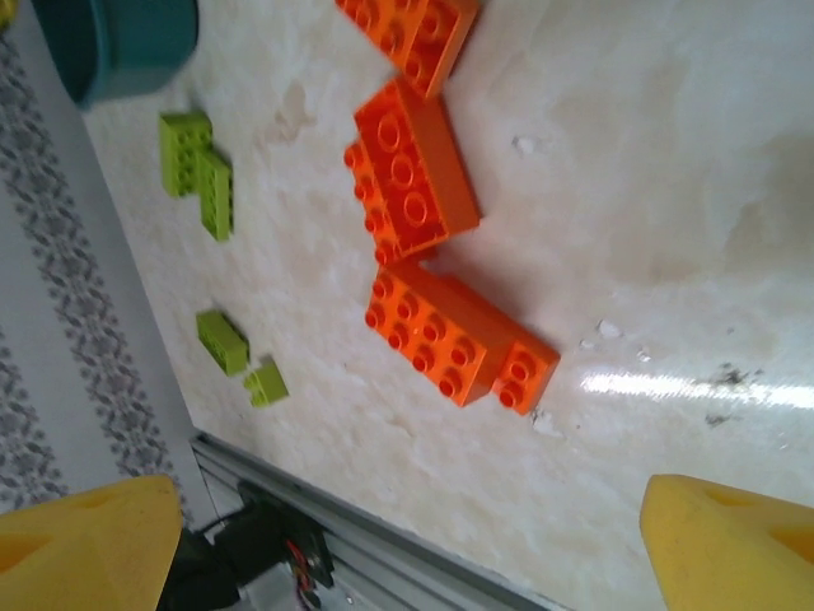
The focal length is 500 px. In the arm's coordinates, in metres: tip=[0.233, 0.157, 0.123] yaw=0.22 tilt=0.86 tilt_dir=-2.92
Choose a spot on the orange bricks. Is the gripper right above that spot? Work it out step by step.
Orange bricks: at (410, 172)
Spot straight below the gripper: (673, 319)
Error right in the picture: about -0.101 m
Error up in the picture: about 0.035 m
Picture right, in the arm's axes = (cos(yaw), sin(yaw)) = (cos(0.22), sin(0.22)) = (0.976, 0.218)
Picture up, in the arm's axes = (-sin(yaw), cos(yaw)) = (-0.218, 0.976)
Move = error right * picture right + error up * picture up = -0.101 * (0.976, 0.218) + 0.035 * (-0.218, 0.976) = (-0.106, 0.012) m
New position = tip + move = (0.233, 0.157) + (-0.106, 0.012) = (0.127, 0.169) m
Length of the move = sqrt((-0.106)^2 + 0.012^2) = 0.107 m
Lined up (within 0.02 m)? 0.107 >= 0.02, so no
